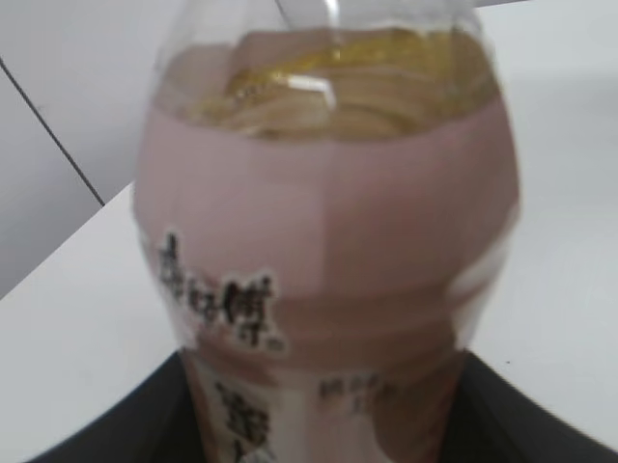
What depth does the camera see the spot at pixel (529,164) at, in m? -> Approximately 0.28 m.
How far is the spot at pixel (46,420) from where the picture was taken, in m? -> That's 0.24 m.
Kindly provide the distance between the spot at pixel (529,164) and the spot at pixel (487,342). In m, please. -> I'd say 0.13 m.
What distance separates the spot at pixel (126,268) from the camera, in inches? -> Depth: 12 in.
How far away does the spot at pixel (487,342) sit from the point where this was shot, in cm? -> Its depth is about 21 cm.
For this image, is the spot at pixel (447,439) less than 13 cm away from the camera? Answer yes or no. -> Yes
